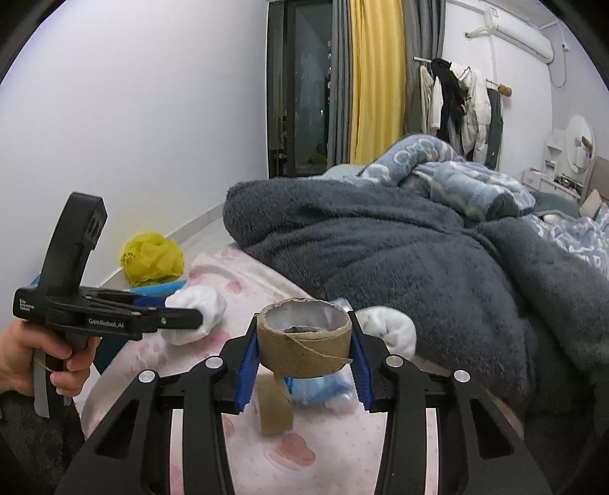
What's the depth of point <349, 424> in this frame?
approximately 15.3 cm

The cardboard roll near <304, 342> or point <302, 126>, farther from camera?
point <302, 126>

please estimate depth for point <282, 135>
approximately 224.0 cm

